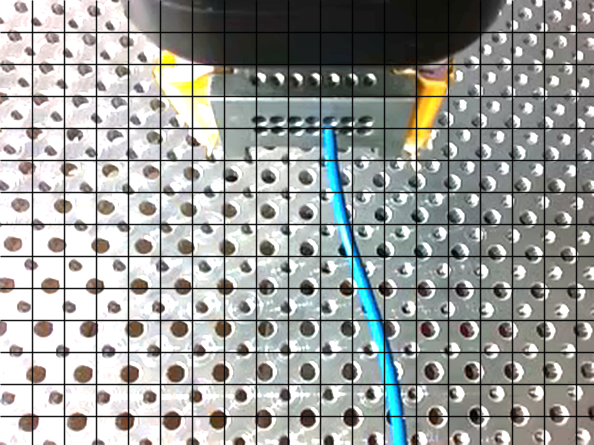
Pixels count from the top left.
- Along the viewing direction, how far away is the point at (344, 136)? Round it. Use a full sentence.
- The camera is separated from the point at (344, 136) by 13 cm.
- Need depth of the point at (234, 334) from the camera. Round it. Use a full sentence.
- The camera is separated from the point at (234, 334) by 27 cm.
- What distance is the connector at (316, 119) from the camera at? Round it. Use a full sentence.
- In this image, the depth of the connector at (316, 119) is roughly 12 cm.
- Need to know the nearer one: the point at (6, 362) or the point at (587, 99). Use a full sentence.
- Between the point at (6, 362) and the point at (587, 99), the one closer to the camera is the point at (6, 362).
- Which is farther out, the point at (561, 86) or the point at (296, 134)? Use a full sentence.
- In terms of distance to the camera, between the point at (561, 86) and the point at (296, 134) the larger belongs to the point at (561, 86).
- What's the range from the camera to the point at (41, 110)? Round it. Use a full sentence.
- The camera is separated from the point at (41, 110) by 30 cm.
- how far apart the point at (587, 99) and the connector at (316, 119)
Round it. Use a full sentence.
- Measured in 3D, the distance from the point at (587, 99) to the connector at (316, 119) is 27 cm.
